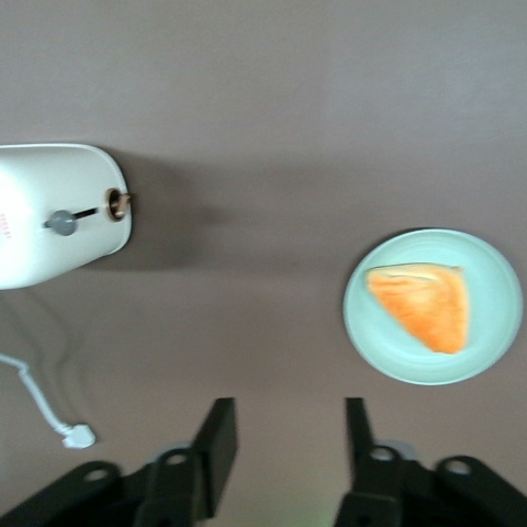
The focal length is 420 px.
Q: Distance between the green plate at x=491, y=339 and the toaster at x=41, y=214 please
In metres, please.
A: ~0.50 m
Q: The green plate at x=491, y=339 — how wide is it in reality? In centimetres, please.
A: ~21 cm
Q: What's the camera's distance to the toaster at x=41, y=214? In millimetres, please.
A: ~384 mm
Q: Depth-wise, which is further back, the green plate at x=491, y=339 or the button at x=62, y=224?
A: the green plate
